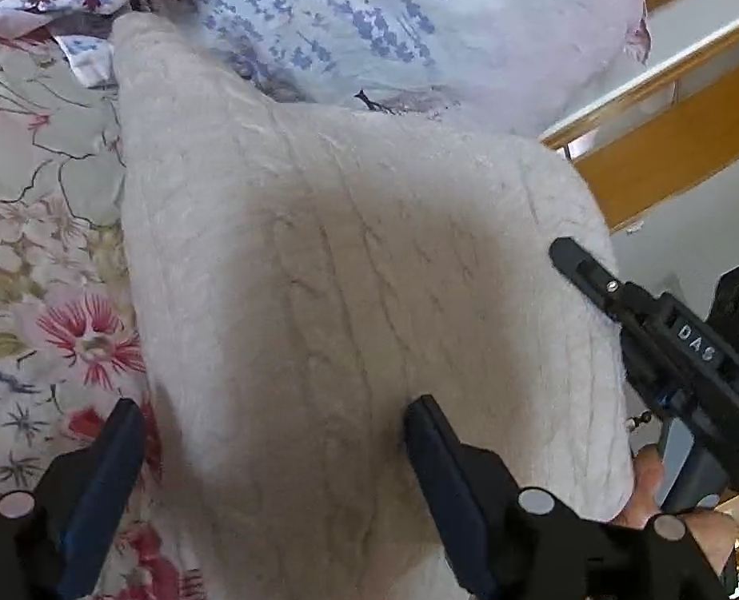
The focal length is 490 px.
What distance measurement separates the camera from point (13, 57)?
0.424 feet

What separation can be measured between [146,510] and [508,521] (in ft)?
0.316

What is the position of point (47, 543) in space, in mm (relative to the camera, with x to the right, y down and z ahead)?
(-51, 42, 61)

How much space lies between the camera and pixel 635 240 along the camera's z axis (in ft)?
8.483

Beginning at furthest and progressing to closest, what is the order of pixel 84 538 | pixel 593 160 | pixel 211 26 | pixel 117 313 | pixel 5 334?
pixel 593 160 > pixel 211 26 > pixel 117 313 > pixel 5 334 > pixel 84 538

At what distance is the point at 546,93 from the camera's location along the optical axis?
394mm

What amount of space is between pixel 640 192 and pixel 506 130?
1347 millimetres

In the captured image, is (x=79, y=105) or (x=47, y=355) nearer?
(x=47, y=355)

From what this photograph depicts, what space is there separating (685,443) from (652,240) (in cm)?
290.8

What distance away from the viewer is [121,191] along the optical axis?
6.25 inches

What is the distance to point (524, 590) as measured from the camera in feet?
0.202

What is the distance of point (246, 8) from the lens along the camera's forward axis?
0.215 metres

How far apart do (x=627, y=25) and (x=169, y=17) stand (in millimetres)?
425

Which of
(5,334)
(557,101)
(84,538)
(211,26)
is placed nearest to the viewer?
(84,538)

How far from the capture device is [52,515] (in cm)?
6.5

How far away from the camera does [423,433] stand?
0.371ft

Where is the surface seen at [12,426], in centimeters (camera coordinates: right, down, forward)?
(-8.3, 3.1, 9.1)

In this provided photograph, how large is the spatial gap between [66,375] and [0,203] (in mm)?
54

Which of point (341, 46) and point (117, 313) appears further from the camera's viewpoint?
point (341, 46)

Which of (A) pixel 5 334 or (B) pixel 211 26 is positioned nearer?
(A) pixel 5 334

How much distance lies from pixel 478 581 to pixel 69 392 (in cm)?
10.8

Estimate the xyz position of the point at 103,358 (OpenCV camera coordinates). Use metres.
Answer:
(-0.076, 0.018, 0.127)

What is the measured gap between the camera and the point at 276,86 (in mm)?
270
